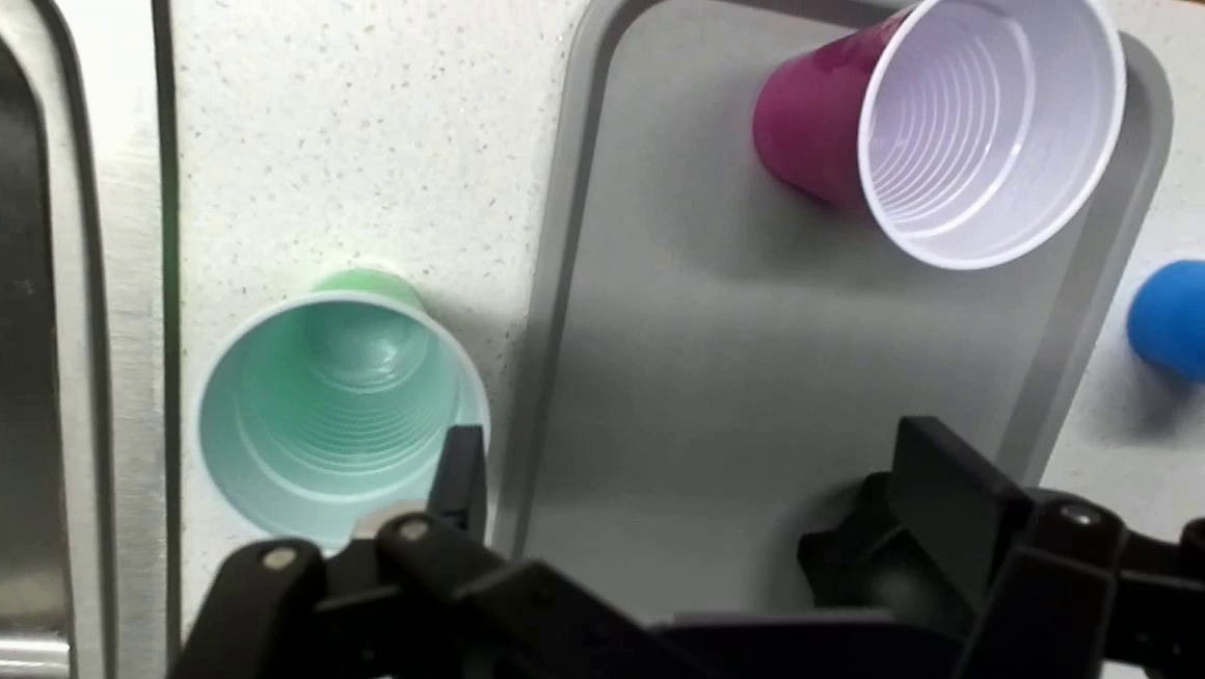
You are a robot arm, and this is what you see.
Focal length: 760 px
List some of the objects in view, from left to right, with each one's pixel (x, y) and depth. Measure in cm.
1. green plastic cup: [335, 405], 33.7 cm
2. gray tray: [714, 354], 38.3 cm
3. pink plastic cup: [972, 132], 29.7 cm

